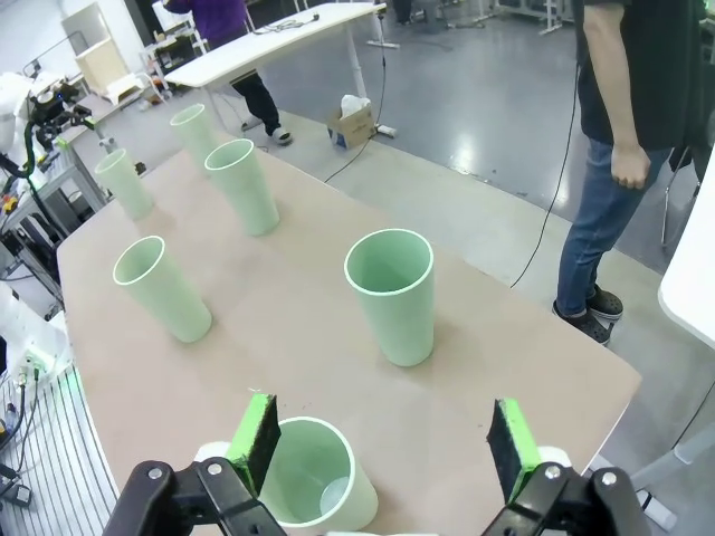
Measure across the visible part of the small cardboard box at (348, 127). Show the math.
Real size ≈ 30.0 cm
Edges: (328, 130), (375, 125)
Size in pixels = √((375 − 328)² + (130 − 125)²) = 47 px
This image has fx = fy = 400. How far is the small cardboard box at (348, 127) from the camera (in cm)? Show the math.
Distance from the camera = focal length × real size / size in pixels = 400 × 30.0 / 47 = 255.3 cm
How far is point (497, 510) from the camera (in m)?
0.36
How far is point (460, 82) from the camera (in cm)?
292.5
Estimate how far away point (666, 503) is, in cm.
86.7
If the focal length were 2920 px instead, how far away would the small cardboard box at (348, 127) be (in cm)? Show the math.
Distance from the camera = focal length × real size / size in pixels = 2920 × 30.0 / 47 = 1863.8 cm
